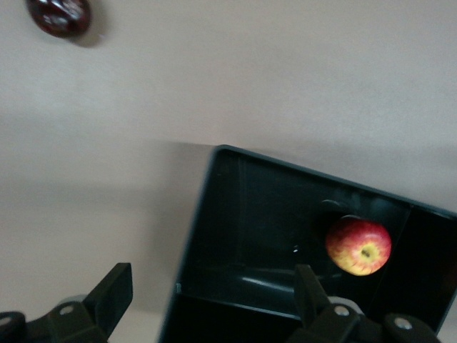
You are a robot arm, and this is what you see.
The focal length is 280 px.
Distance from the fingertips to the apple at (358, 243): 24.6 cm.
